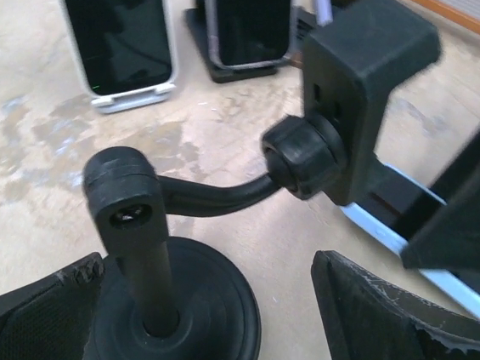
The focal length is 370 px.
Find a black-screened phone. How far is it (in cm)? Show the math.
Position in the image: (116, 18)
Opposite edges: (76, 44), (166, 29)
Size in the image = √((166 − 76)² + (44 − 29)²) = 91 px
Real size ≈ 6.6 cm
Distance from the camera = focal length × real size / size in the image = 370 × 6.6 / 91 = 26.8 cm
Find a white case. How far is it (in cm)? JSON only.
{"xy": [115, 103], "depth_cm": 29.6}
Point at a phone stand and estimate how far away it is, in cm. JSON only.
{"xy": [194, 15], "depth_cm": 38.0}
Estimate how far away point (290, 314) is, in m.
0.23
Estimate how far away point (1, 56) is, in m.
0.33
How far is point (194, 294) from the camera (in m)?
0.21
